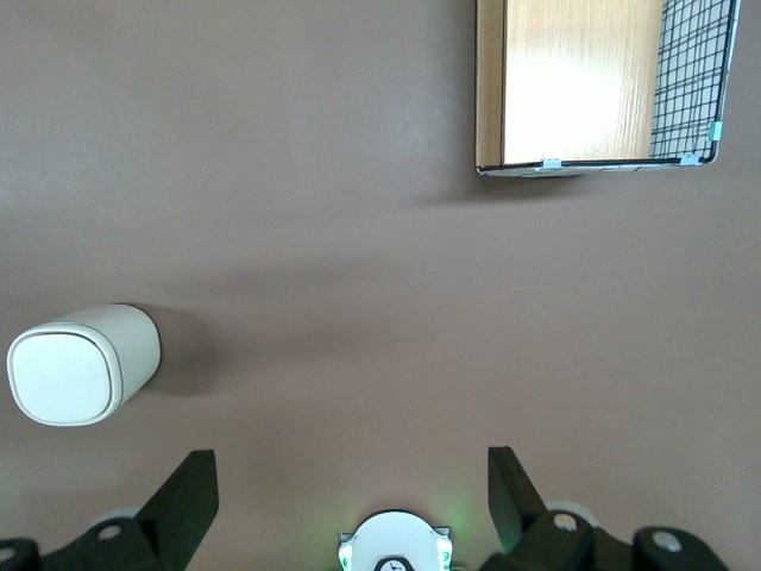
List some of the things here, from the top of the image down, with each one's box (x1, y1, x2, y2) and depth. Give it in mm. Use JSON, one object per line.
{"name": "wooden box with wire mesh", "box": [476, 0, 738, 176], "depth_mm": 467}
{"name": "white cylindrical container", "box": [7, 305, 161, 426], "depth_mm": 555}

